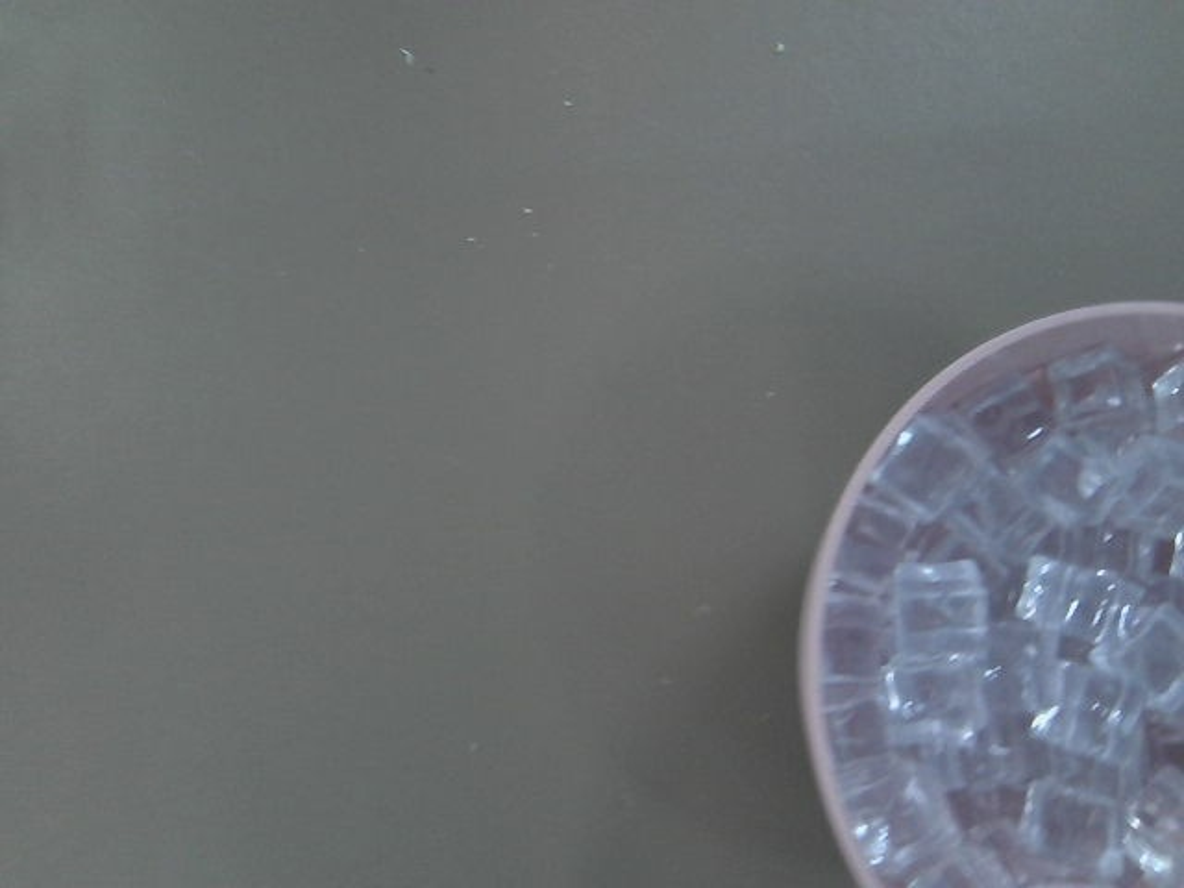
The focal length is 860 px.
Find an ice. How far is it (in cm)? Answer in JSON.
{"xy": [1070, 827], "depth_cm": 24.4}
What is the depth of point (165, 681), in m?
0.304
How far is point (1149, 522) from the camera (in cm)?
25.5
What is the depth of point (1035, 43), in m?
0.361
